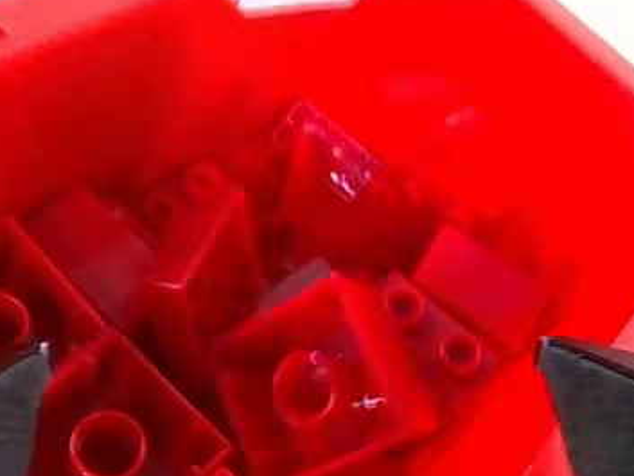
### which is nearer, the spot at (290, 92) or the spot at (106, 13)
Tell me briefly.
The spot at (106, 13) is nearer the lens.

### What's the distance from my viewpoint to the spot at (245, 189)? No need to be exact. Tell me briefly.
The camera is 7 inches from the spot at (245, 189).

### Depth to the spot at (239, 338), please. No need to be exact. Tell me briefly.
Looks like 6 inches.

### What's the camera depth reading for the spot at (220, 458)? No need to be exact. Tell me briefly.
Somewhere near 5 inches.

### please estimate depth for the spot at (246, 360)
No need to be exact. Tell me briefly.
I'd estimate 6 inches.

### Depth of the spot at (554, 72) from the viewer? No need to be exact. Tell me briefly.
Depth: 7 inches.

